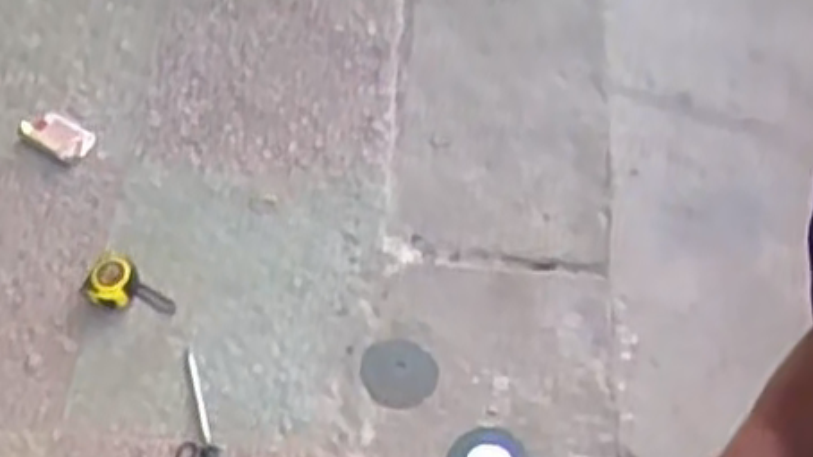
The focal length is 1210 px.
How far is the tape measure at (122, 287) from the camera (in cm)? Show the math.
Endpoints: (109, 252), (172, 315)
Real size ≈ 11.7 cm
Size in the image = sqrt((172 - 109)^2 + (315 - 252)^2) = 89 px
Distance from the camera = focal length * real size / size in the image = 1210 * 11.7 / 89 = 159.1 cm
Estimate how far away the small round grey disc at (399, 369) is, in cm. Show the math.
Endpoints: (359, 373), (439, 373)
Real size ≈ 10.1 cm
Size in the image = 439 - 359 = 80 px
Distance from the camera = focal length * real size / size in the image = 1210 * 10.1 / 80 = 152.8 cm
